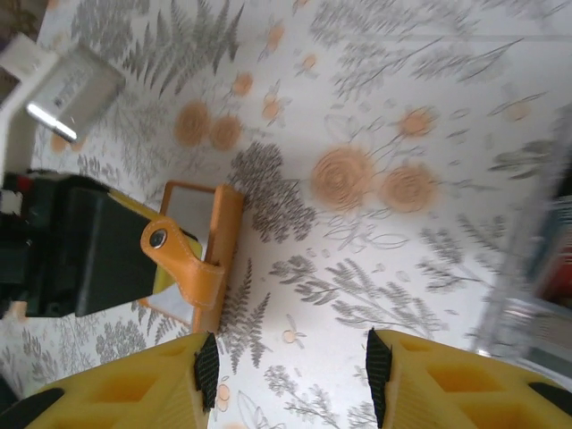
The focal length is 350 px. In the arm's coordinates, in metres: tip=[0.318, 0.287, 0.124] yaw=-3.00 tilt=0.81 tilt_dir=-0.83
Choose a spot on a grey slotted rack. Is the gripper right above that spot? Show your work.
Grey slotted rack: pixel (527, 286)
Going straight down, the gripper lands at: (397, 314)
Offset right in the picture: about 0.059 m
Offset up in the picture: about 0.015 m
Picture right, in the arm's axes = (cos(yaw), sin(yaw)) = (cos(-3.00), sin(-3.00)) = (-0.990, -0.141)
Picture up, in the arm's axes = (-sin(yaw), cos(yaw)) = (0.141, -0.990)
Move = offset right * picture right + offset up * picture up = 0.059 * (-0.990, -0.141) + 0.015 * (0.141, -0.990) = (-0.056, -0.023) m
Target = tip + move = (0.318, 0.287) + (-0.056, -0.023) = (0.262, 0.264) m
Distance to move = sqrt((-0.056)^2 + (-0.023)^2) = 0.061 m
Lined up (within 0.02 m)? 0.061 >= 0.02, so no
